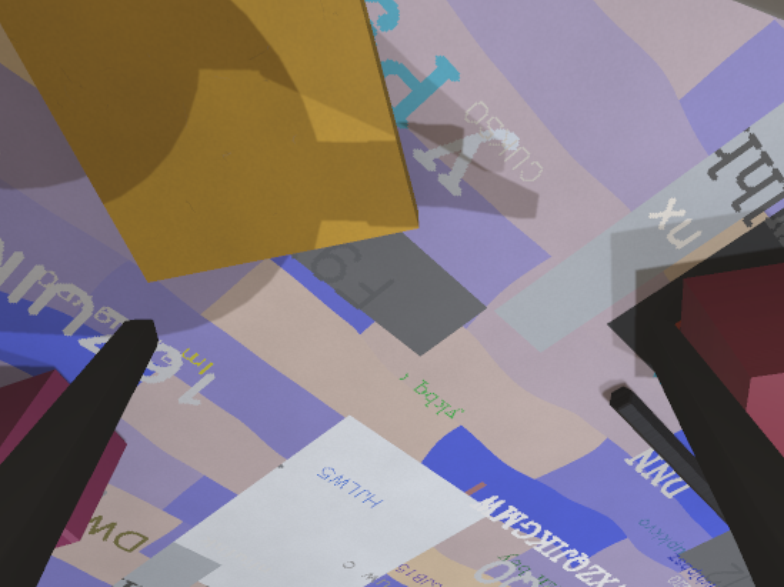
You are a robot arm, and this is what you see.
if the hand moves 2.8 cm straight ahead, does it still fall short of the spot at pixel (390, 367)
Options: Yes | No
Yes
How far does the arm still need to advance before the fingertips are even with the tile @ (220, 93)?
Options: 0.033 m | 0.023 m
0.033 m
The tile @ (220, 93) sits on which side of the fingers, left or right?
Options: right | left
left
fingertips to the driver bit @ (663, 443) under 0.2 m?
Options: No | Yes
Yes
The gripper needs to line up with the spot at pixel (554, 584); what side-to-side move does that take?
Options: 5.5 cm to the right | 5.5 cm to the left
5.5 cm to the right
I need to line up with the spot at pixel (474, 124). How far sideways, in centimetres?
1.6 cm to the right
